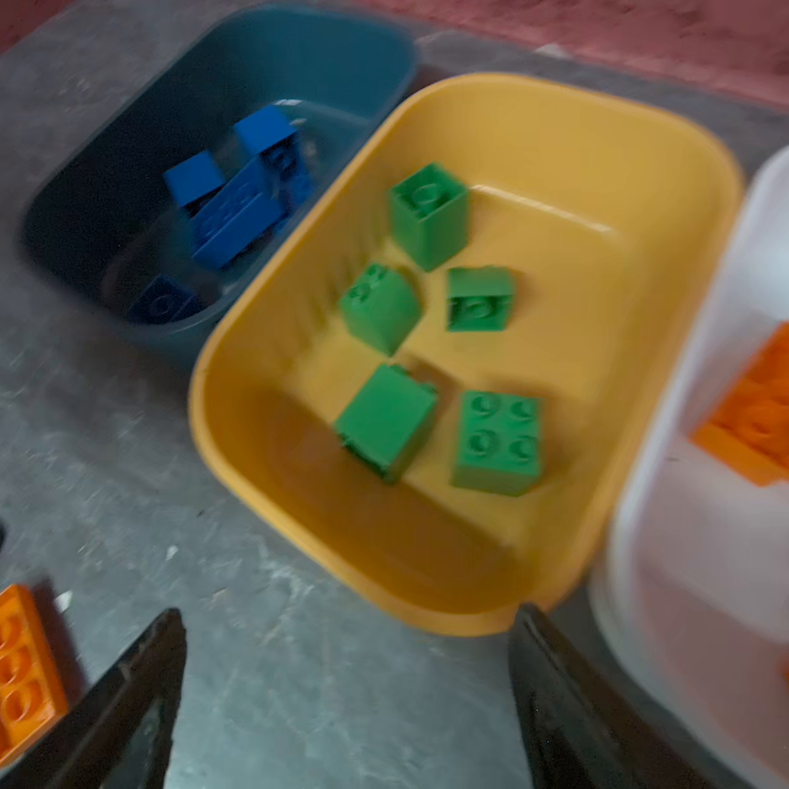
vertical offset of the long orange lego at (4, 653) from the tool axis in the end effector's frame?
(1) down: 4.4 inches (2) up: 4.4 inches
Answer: 1
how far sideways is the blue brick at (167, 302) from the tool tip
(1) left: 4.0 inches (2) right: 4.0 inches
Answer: 1
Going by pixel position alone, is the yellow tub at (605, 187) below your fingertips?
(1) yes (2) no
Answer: 2
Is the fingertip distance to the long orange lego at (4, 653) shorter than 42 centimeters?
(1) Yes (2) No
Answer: 1
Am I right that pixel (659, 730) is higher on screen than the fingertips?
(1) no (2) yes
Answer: 1
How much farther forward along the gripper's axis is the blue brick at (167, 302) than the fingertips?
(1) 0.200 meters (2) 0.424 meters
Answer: 1
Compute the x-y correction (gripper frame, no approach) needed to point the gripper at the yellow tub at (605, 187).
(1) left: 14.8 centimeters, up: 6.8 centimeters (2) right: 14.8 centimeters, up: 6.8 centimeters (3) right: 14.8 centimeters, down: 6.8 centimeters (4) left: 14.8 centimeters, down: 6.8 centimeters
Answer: 2
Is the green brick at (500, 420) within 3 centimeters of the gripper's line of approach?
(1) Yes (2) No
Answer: 2
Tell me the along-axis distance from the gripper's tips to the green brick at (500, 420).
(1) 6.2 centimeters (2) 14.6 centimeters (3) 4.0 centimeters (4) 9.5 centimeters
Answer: 4
